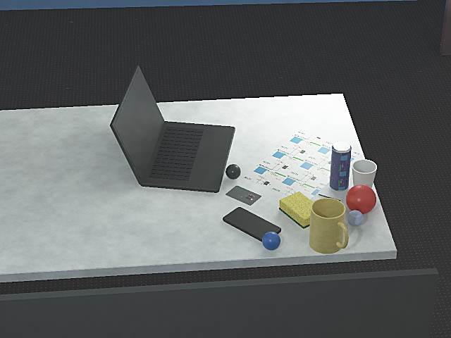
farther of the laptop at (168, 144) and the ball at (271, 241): The laptop.
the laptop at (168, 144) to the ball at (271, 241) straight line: 0.56 m.
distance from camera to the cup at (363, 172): 2.96 m.
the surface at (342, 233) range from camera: 2.73 m.
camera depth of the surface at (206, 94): 4.82 m.
